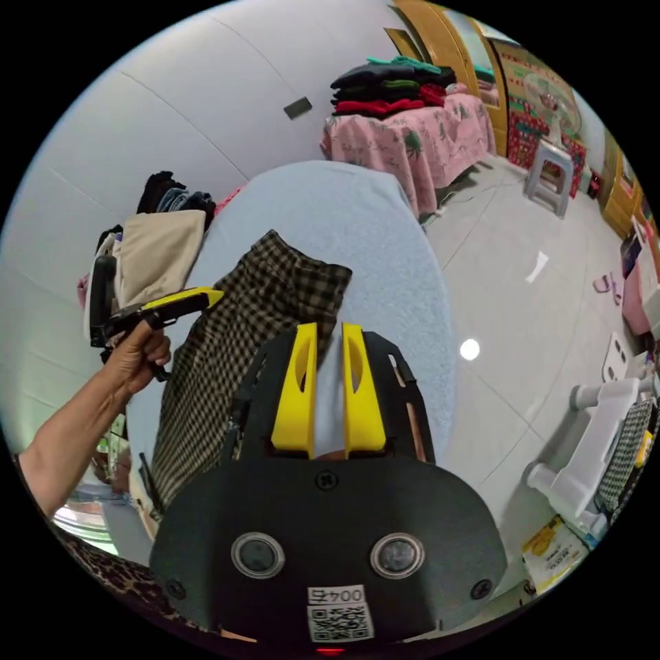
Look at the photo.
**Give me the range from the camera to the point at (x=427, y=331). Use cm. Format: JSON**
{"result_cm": 22.0}

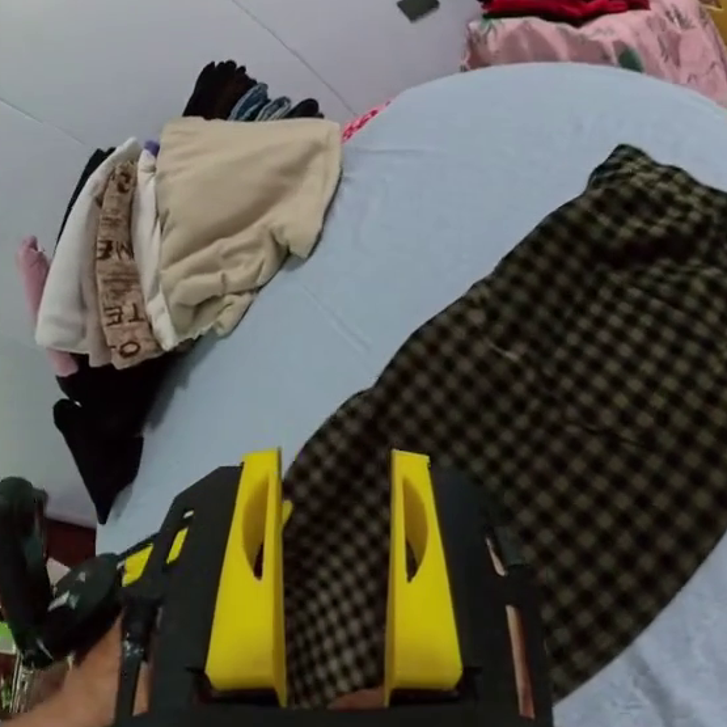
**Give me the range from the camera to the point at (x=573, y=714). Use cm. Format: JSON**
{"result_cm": 15.5}

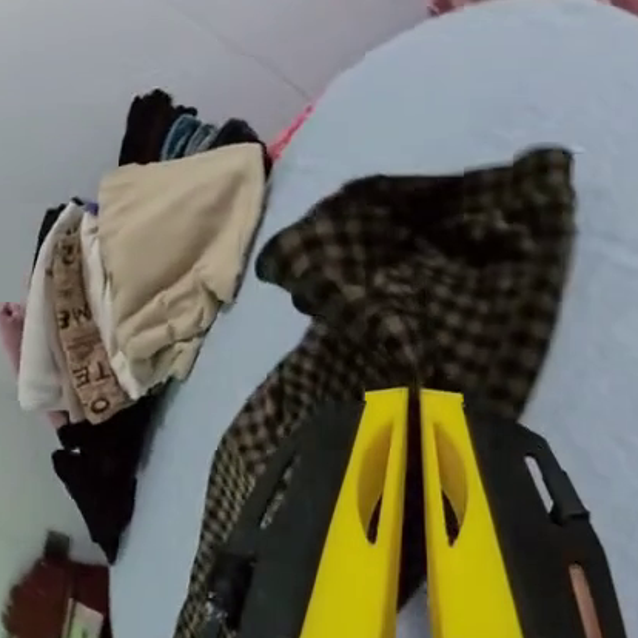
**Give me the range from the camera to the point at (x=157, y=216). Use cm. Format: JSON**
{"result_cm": 99.8}

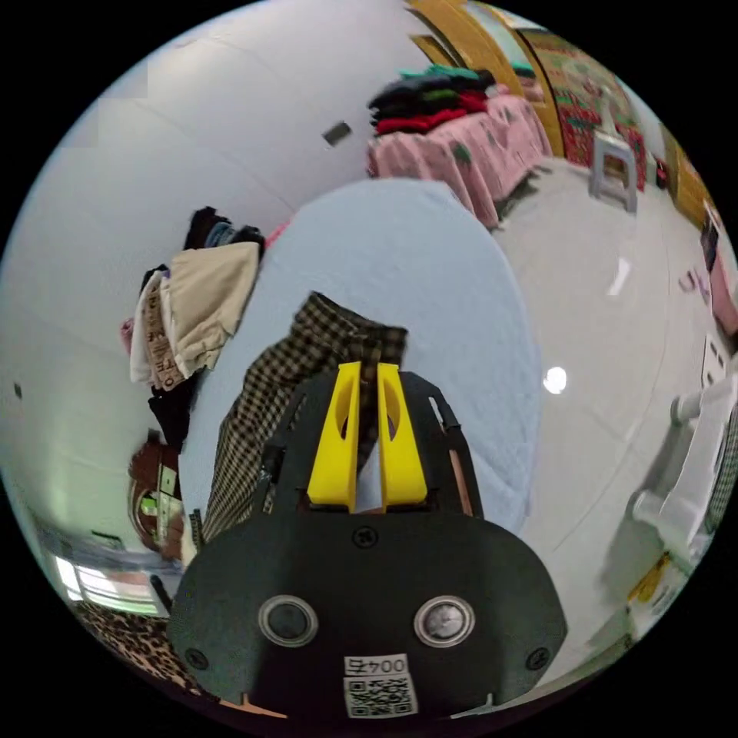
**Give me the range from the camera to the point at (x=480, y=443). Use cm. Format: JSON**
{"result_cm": 20.4}

